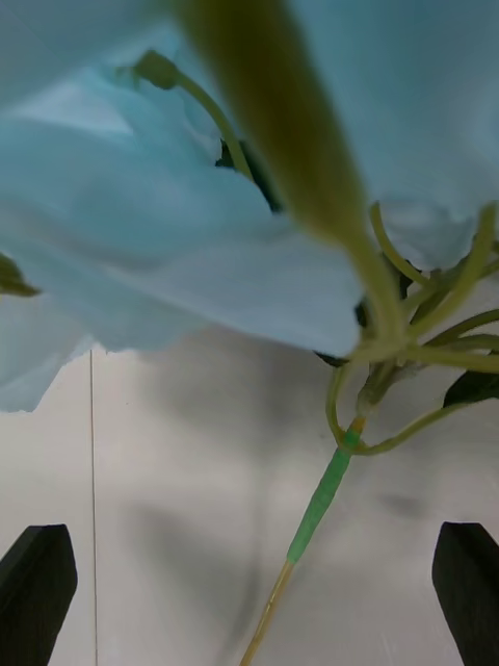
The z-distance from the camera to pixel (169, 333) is 11.1 centimeters.
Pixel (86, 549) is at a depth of 14.0 centimeters.
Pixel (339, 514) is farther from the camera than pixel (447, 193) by 3.0 centimeters.
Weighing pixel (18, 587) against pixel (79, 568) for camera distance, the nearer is pixel (18, 587).
